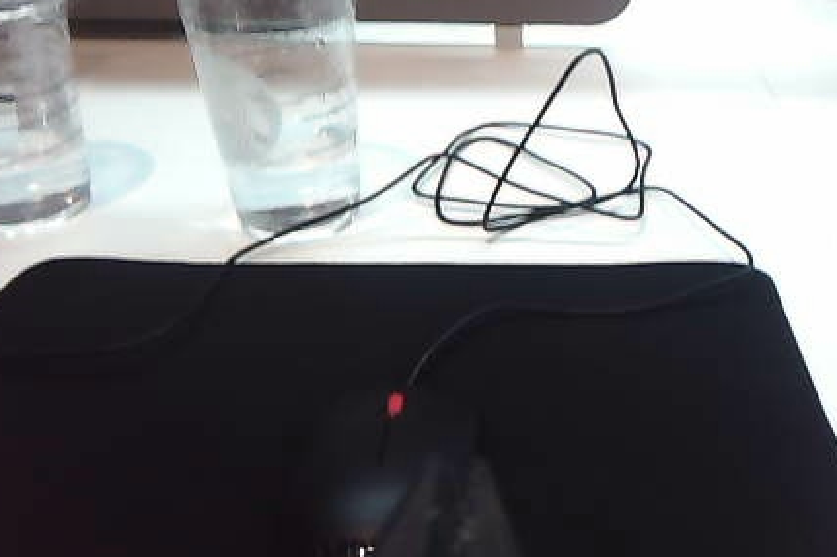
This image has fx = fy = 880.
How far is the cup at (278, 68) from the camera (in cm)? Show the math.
True span ~ 7.7 cm
Opposite edges: (202, 94), (354, 44)
Span in pixels = sqrt((354 - 202)**2 + (94 - 44)**2) = 160 px
Distance from the camera = focal length * true span / span in pixels = 880 * 7.7 / 160 = 42.4 cm
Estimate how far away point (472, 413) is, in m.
0.31
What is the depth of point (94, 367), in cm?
36.1
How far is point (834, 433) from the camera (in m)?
0.33
